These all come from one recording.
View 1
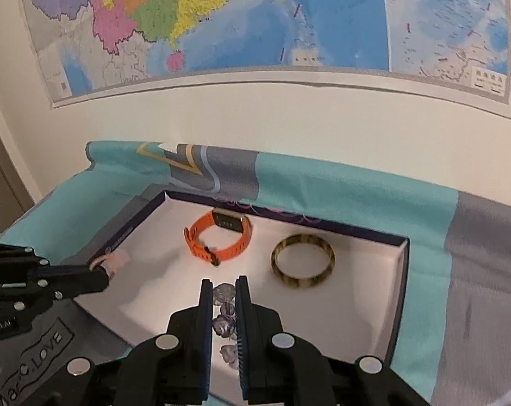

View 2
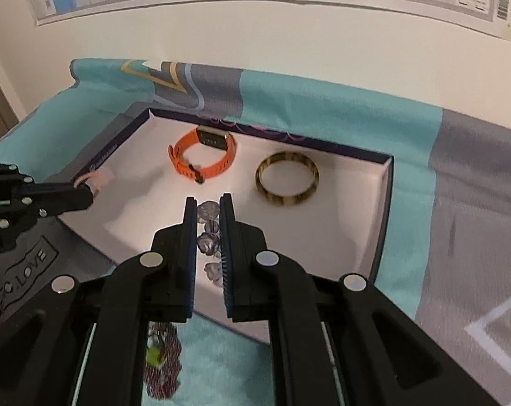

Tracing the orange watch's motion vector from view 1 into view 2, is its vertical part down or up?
Up
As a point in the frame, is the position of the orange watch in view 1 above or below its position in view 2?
Below
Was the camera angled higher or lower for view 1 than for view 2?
Higher
